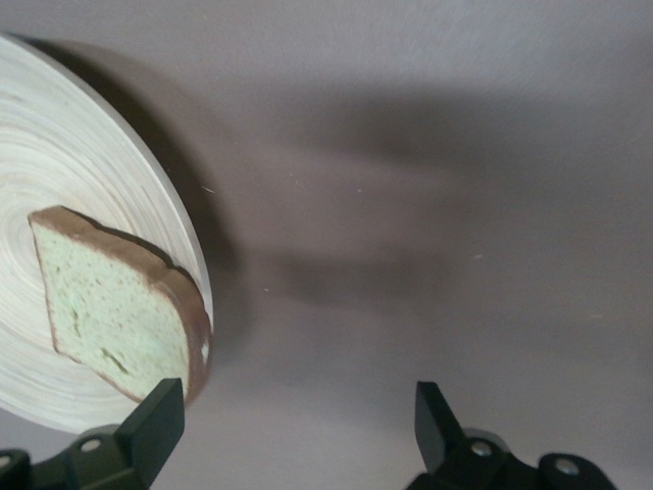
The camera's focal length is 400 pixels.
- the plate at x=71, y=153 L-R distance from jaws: 14.7 cm left
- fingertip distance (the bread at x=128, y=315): 14.5 cm
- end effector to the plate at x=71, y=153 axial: 9.3 cm
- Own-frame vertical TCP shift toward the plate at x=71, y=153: up
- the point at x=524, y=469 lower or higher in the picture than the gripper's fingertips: lower
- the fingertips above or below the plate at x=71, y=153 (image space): below
